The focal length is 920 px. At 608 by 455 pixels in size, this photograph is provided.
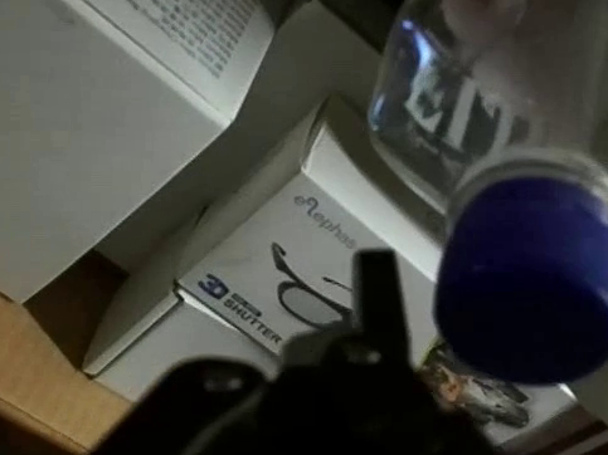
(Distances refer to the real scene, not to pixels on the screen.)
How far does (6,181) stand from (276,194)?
0.322ft

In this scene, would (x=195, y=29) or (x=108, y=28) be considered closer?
(x=108, y=28)

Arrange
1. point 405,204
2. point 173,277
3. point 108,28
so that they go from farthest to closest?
point 173,277, point 405,204, point 108,28

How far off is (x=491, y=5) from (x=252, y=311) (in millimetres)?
197

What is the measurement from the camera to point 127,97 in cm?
29.5

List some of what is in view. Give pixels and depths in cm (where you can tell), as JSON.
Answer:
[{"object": "clear bottle", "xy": [554, 83]}, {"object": "printed carton", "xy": [290, 272], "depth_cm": 33.0}]

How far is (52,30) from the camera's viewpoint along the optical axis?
0.934 ft

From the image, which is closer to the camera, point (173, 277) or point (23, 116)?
point (23, 116)

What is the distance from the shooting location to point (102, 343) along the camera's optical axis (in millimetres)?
388

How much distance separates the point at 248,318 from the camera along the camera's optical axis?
0.350m

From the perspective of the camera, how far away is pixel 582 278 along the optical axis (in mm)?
135

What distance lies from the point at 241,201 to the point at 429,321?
0.267ft

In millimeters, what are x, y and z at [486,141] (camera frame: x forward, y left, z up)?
(168, -34, 16)

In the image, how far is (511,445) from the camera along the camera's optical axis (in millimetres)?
362

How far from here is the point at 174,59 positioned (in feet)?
0.950

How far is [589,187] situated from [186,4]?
19.0 cm

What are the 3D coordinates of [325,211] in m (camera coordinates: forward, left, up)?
(0.312, -0.007, 0.005)

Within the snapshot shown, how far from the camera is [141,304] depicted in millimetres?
374
